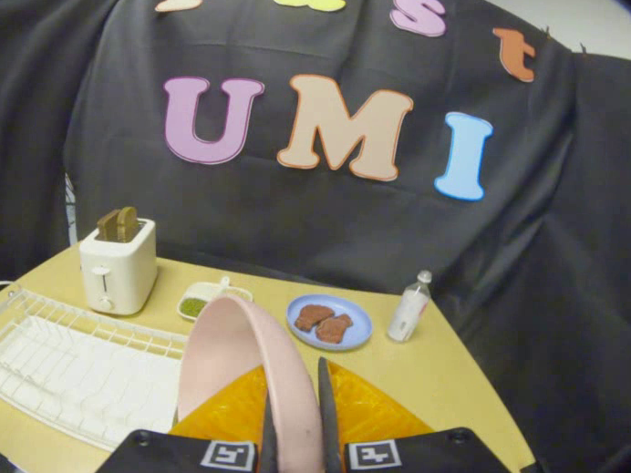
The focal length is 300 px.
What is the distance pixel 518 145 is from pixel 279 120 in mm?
769

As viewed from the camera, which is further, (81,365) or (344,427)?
(81,365)

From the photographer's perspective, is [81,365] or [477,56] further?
[477,56]

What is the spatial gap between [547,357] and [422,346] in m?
0.566

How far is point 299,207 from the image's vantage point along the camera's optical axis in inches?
35.08

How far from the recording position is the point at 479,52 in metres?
0.693

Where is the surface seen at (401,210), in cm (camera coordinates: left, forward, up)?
(-26.2, 88.2, 9.0)

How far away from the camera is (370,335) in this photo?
0.607 m

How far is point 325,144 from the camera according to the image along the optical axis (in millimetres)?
826

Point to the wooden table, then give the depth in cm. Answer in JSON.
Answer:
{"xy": [436, 382], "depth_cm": 52.0}

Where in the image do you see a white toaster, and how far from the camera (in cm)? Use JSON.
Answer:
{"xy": [118, 268], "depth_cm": 48.1}

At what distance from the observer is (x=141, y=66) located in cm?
68.5

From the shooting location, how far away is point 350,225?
0.905m

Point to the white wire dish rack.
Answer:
[71, 364]

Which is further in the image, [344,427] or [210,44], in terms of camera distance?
[210,44]

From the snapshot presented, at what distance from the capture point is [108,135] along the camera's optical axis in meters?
0.751

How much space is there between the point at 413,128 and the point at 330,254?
0.519 meters

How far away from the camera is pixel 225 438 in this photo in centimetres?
6.8

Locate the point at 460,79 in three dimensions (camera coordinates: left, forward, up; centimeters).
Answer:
(-45.9, 73.9, 57.4)

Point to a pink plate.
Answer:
(235,364)

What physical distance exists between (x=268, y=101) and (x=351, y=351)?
78.4 cm

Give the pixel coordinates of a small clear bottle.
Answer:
(409,307)
